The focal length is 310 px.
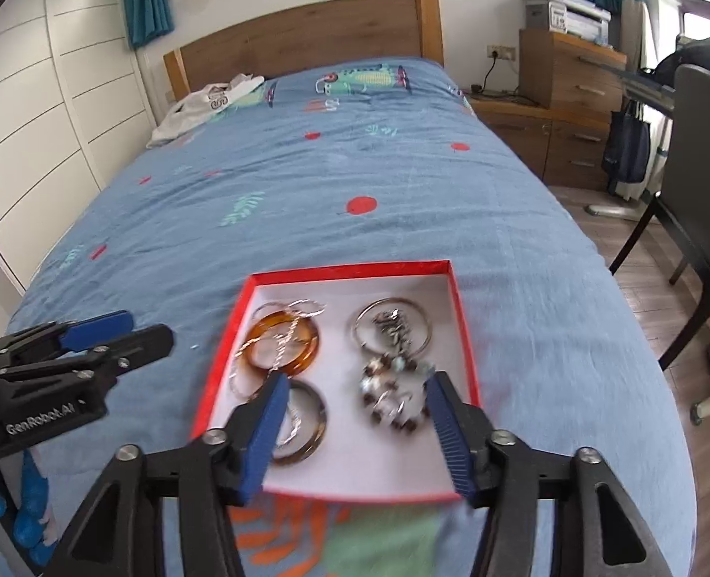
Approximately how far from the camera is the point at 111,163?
1.227m

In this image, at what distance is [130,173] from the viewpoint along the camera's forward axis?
89.8 cm

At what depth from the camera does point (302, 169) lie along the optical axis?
0.554 metres

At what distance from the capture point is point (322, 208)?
44.2 centimetres

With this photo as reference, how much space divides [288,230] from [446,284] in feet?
0.758

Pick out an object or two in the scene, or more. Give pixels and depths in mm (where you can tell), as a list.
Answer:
- shallow red-rimmed white cardboard box [418,286]: 292 mm
- amber bangles [284,345]
- blue patterned bedspread [301,197]: 474 mm

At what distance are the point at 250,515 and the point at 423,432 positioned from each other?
14.5cm

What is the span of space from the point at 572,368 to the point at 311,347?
234 mm

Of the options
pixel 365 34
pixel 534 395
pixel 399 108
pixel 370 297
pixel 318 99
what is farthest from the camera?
pixel 365 34

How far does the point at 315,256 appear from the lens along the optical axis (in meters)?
0.360

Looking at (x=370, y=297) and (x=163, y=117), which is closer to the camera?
(x=370, y=297)

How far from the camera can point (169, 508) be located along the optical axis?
173 mm

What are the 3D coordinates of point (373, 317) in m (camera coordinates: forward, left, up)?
(0.288, -0.018, -0.027)

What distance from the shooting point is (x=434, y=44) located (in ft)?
3.879

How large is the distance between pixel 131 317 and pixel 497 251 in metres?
0.357

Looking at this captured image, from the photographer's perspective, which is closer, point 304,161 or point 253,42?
point 304,161

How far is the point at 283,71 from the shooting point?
1340 millimetres

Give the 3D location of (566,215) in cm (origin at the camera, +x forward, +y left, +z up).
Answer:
(39.4, -33.3, 11.7)
